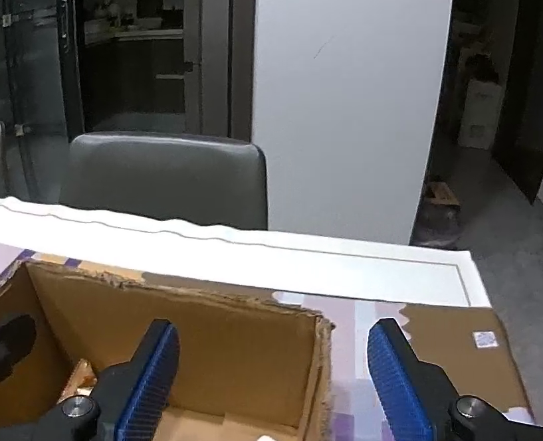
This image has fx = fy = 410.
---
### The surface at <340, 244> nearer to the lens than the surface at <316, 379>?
no

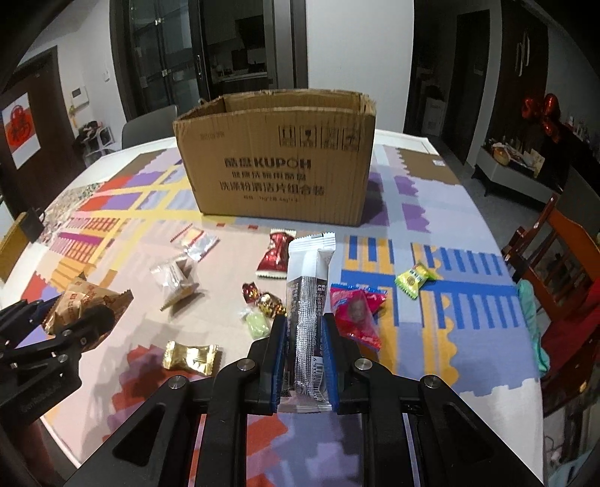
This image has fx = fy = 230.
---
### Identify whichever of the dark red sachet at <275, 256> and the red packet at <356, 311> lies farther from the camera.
the dark red sachet

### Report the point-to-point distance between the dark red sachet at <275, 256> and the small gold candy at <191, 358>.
~13.4 cm

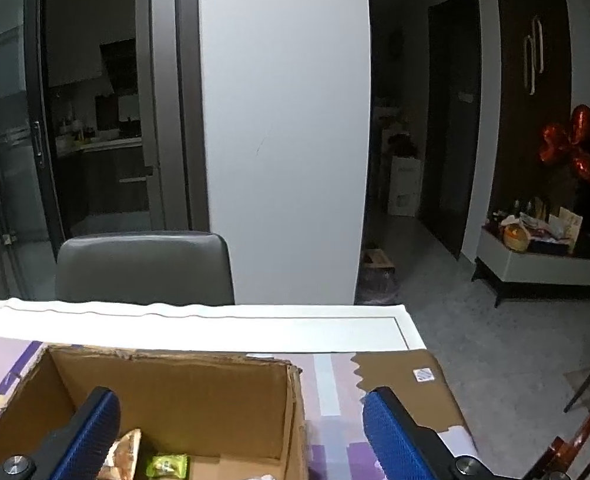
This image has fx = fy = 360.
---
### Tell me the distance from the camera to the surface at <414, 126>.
Depth: 331.8 cm.

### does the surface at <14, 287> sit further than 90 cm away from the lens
yes

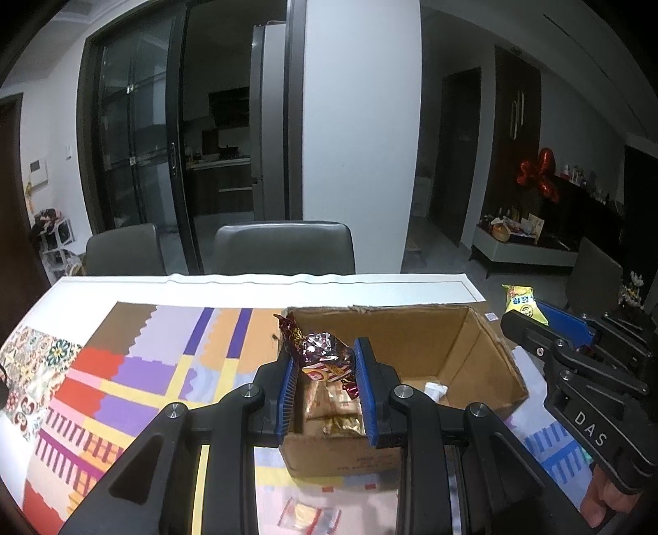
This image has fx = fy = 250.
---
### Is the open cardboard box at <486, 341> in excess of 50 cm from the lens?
no

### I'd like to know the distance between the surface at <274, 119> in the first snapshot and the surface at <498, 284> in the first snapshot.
Straight line: 121.8 cm.

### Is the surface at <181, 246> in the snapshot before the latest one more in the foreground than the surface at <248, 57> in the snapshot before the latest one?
yes

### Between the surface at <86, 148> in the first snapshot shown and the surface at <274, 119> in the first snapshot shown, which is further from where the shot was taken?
The surface at <274, 119> in the first snapshot shown, by depth.

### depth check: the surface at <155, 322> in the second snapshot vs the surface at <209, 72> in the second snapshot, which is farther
The surface at <209, 72> in the second snapshot, by depth.

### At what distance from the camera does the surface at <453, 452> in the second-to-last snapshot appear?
I'd estimate 34.1 cm.

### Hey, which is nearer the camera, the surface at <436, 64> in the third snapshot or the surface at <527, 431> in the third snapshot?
I'd say the surface at <527, 431> in the third snapshot.

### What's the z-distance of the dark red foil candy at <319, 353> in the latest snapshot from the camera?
Looks like 10.8 cm.

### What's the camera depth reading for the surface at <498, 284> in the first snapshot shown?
The surface at <498, 284> in the first snapshot shown sits about 161.8 cm away.

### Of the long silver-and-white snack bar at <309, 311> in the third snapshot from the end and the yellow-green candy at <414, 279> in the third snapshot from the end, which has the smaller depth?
The long silver-and-white snack bar is closer to the camera.

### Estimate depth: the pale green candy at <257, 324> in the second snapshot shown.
Approximately 20.1 cm.

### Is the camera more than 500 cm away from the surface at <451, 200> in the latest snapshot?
no

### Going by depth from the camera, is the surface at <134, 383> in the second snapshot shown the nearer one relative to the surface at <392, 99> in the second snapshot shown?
yes

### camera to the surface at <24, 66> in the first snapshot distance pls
142.0 cm or so.

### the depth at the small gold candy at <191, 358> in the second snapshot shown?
About 17.7 cm from the camera.

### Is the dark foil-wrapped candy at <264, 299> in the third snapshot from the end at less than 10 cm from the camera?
no

